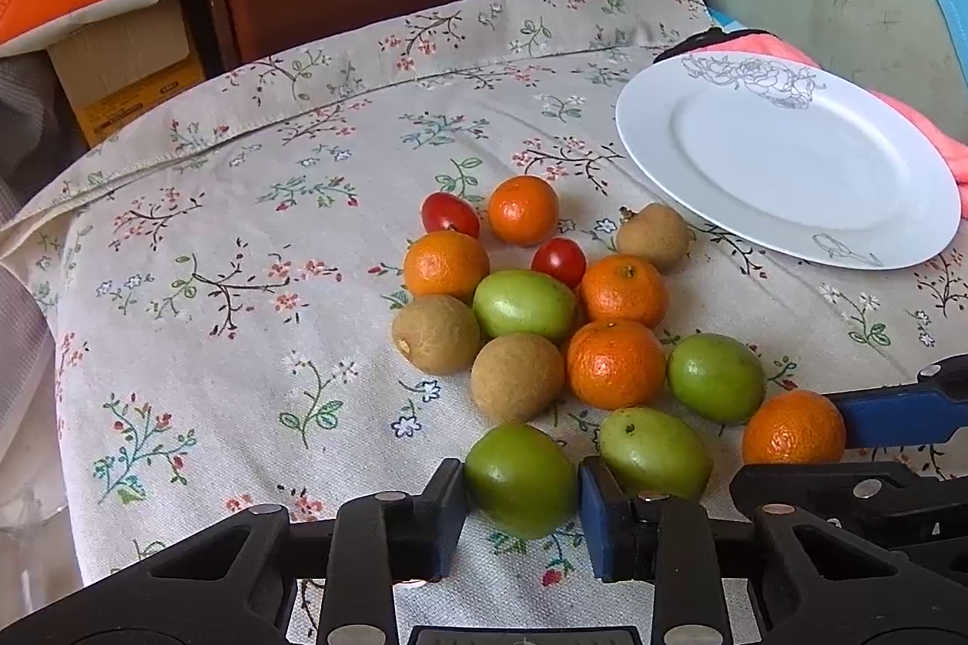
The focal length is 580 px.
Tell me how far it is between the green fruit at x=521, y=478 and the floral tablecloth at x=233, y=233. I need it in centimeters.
I get 18.8 cm.
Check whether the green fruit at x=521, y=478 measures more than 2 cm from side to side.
yes
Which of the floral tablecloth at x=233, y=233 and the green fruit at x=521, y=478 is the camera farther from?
The floral tablecloth.
